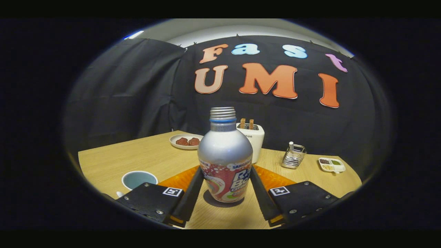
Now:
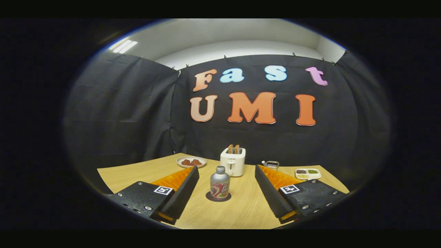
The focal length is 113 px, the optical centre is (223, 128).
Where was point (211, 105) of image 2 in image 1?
[219, 75]
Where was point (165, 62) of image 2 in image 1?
[172, 42]
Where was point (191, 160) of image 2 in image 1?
[189, 139]
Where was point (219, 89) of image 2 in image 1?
[231, 60]
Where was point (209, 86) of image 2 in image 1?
[218, 58]
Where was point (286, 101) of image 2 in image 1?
[308, 77]
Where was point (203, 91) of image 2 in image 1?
[211, 63]
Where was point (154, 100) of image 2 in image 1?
[154, 72]
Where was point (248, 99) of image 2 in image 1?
[266, 70]
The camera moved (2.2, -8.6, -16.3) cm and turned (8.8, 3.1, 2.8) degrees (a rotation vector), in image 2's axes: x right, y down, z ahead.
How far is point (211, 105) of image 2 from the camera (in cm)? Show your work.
Match in image 1: (219, 75)
Lens distortion: too large to triangulate
Depth by eye ≈ 97.3 cm
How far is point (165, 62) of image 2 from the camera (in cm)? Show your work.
Match in image 1: (172, 42)
Lens distortion: too large to triangulate
Depth by eye ≈ 174.6 cm
